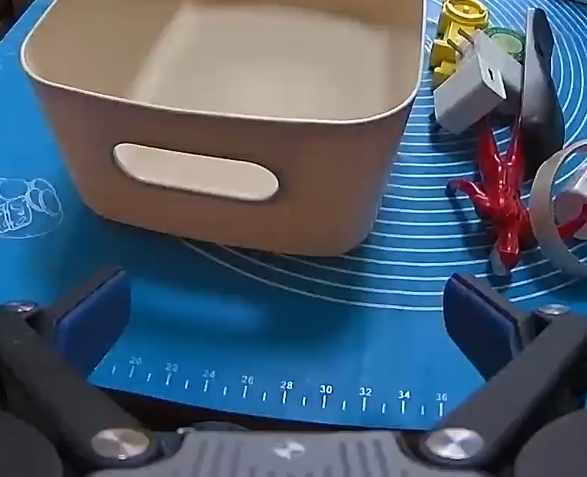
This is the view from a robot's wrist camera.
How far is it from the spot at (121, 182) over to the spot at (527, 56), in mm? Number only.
299
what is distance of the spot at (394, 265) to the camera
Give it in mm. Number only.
324
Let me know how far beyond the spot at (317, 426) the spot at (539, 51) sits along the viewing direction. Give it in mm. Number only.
117
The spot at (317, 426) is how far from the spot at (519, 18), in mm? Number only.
418
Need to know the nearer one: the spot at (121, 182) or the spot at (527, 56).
spot at (121, 182)
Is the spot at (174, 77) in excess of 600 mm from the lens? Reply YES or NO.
NO.
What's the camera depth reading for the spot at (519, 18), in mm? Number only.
484
